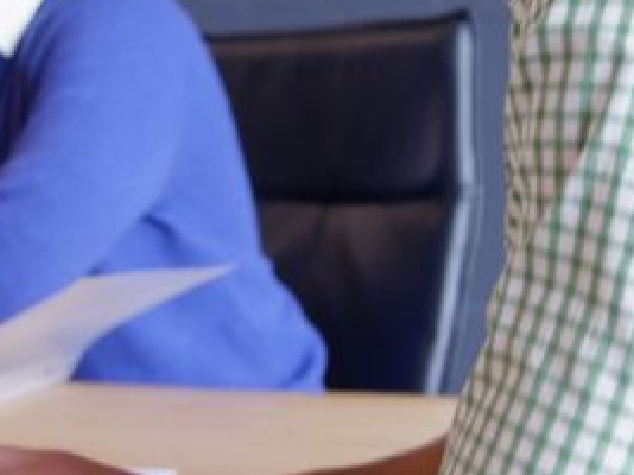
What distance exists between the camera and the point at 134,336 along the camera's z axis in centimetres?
171

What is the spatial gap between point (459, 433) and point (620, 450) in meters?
0.08

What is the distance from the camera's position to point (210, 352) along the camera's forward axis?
1782mm

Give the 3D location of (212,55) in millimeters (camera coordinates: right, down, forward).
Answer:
(-120, -209, 1876)

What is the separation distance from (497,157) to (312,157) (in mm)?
993

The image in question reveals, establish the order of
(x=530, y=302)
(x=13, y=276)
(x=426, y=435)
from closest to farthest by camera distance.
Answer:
(x=530, y=302) → (x=426, y=435) → (x=13, y=276)

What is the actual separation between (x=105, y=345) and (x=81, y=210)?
17 centimetres

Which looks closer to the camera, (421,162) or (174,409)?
(174,409)

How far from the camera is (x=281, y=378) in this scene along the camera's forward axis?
177cm

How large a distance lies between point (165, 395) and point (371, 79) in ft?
1.61

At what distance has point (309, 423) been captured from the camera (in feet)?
4.21

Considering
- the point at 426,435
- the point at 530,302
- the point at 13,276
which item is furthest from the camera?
the point at 13,276

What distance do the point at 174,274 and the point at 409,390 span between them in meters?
0.50

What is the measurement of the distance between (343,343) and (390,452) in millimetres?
582

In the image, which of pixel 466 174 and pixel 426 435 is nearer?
pixel 426 435

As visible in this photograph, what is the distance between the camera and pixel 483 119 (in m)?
2.85

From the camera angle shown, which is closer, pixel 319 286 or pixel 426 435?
pixel 426 435

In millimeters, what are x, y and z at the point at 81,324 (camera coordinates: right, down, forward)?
(-193, 71, 1334)

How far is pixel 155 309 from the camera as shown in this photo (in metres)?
1.73

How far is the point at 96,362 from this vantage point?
170cm

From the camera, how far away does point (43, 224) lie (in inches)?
62.1

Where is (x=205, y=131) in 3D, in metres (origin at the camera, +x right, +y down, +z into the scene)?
(-0.12, -0.12, 1.79)

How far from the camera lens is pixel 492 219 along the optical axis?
2816 millimetres
